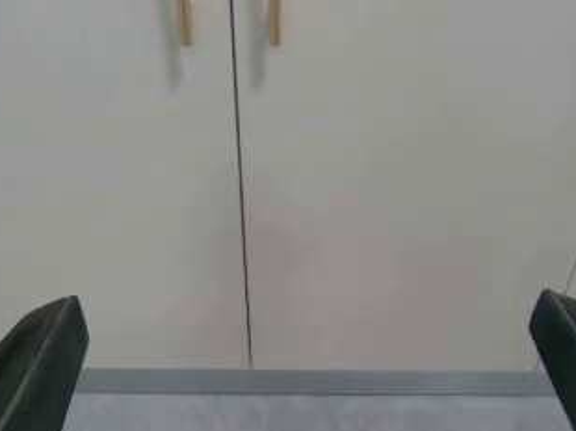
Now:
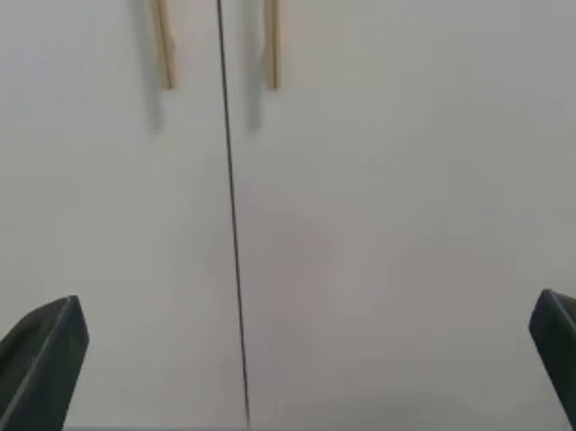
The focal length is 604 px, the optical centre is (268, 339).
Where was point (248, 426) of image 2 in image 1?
[250, 366]
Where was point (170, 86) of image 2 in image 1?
[187, 42]
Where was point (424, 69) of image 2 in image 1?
[403, 30]
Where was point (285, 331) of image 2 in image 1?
[284, 272]
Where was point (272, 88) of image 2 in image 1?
[274, 44]
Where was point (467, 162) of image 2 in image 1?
[441, 113]
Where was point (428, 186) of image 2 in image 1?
[408, 135]
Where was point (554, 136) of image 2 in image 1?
[515, 89]
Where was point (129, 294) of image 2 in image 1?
[146, 237]
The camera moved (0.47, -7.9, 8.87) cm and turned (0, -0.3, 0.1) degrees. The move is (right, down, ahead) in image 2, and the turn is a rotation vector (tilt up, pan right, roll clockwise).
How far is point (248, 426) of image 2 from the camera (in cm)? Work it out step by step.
In image 1: (250, 366)
Lens distortion: small
Corrected for the turn = (250, 366) rotated by (0, 0.3, -0.1) degrees = (253, 366)
Parallax in y = 366 - 426 = -60 px
Pixels from centre = 366 - 339 = 27 px
Depth = (focal length * move down - pixels from centre * move ahead) / parallax = (604 * (-7.9) - 27 * 8.87) / (-60) = (-4771.6 - 239.49) / (-60) = -5011.09 / (-60) = 83.5 cm
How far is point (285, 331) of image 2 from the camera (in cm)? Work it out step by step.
In image 1: (284, 272)
Lens distortion: small
Corrected for the turn = (284, 272) rotated by (0, 0.3, -0.1) degrees = (287, 272)
Parallax in y = 272 - 331 = -59 px
Pixels from centre = 272 - 339 = -67 px
Depth = (focal length * move down - pixels from centre * move ahead) / parallax = (604 * (-7.9) - (-67) * 8.87) / (-59) = (-4771.6 - (-594.29)) / (-59) = -4177.31 / (-59) = 70.8 cm
